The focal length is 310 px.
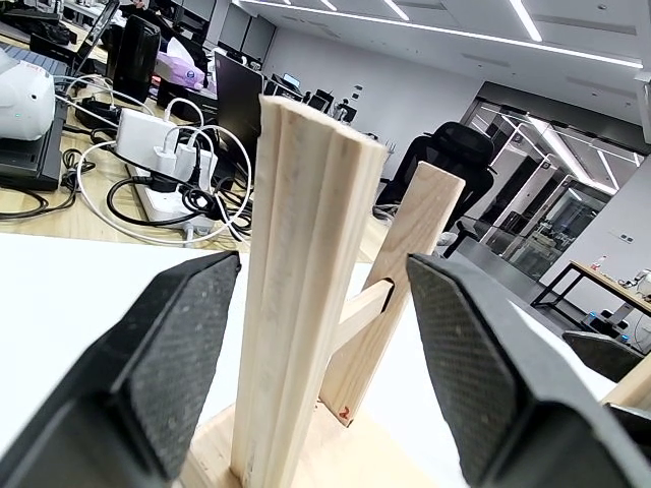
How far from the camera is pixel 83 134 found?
1.838 feet

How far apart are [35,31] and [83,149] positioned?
2.903 ft

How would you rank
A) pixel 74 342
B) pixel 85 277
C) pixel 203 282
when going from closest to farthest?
pixel 203 282
pixel 74 342
pixel 85 277

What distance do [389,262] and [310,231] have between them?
0.14 m

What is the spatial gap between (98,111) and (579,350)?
2.653ft

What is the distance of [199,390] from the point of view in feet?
0.24

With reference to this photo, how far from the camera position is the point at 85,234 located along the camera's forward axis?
355 mm

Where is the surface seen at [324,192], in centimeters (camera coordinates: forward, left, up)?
(7.6, 0.0, 1.5)

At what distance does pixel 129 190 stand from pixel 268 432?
0.46m

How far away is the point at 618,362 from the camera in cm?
24.1

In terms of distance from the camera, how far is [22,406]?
187 millimetres

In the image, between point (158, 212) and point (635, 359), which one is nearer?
point (635, 359)

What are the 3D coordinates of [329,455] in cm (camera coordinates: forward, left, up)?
(22.5, -0.4, -14.9)

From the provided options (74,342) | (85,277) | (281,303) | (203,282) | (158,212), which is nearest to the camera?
(203,282)

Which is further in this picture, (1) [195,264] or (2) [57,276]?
(2) [57,276]

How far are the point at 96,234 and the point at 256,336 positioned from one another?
358 millimetres

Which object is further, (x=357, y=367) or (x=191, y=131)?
(x=191, y=131)

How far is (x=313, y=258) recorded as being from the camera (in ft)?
0.28

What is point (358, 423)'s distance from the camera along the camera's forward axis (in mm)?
264

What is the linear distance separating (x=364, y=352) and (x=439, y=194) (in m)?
0.13

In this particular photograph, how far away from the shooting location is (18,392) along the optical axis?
0.629 ft

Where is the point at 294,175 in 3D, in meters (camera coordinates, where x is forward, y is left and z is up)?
(0.077, 0.007, 0.019)

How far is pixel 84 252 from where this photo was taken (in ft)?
1.04
